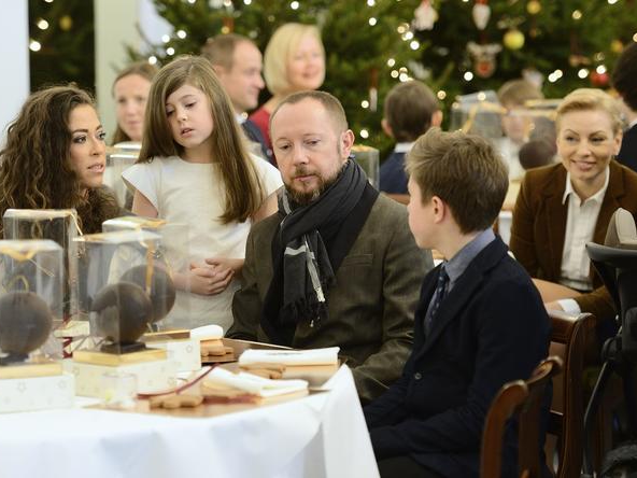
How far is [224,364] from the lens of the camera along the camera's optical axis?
4.93m

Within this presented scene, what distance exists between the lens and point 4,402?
400 cm

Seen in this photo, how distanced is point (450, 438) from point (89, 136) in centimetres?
208

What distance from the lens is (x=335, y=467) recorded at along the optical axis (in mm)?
4337

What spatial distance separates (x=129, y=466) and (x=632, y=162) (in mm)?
5044

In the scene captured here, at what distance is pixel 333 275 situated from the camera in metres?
5.81

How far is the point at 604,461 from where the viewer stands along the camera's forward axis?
5466 mm

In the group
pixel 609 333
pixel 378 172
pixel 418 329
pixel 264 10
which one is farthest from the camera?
pixel 264 10

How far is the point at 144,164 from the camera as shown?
6828 mm

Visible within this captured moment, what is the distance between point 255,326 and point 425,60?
12.0 m

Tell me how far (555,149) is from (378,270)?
5.79 m

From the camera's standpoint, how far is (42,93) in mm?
6422

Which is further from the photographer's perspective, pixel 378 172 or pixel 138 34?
pixel 138 34

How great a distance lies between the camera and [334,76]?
13.7 m

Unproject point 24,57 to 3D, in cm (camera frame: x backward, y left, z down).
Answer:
(-1056, 158, -97)

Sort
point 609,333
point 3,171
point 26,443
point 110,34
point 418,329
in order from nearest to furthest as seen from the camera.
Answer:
point 26,443, point 418,329, point 3,171, point 609,333, point 110,34

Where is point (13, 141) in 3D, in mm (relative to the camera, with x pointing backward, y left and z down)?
(-6366, 987, -315)

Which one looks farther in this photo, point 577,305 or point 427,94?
point 427,94

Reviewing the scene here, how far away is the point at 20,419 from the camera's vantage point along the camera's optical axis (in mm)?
3926

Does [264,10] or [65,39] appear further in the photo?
[65,39]

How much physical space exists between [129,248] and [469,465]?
3.52ft

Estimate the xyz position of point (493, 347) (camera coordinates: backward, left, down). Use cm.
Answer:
(-478, -42, 26)

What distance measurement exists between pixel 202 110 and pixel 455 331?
6.36ft
